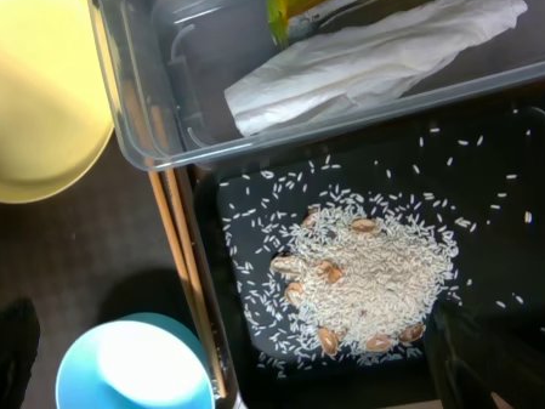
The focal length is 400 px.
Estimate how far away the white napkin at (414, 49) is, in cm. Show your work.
Physical span ≈ 19.3 cm
Edges: (230, 107), (516, 18)
Apparent span = √((516 − 230)² + (107 − 18)²) = 300 px
Distance = focal length × physical span ÷ apparent span = 400 × 19.3 ÷ 300 = 25.7 cm
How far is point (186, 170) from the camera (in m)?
0.310
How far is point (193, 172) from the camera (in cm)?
31.0
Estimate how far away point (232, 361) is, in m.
0.290
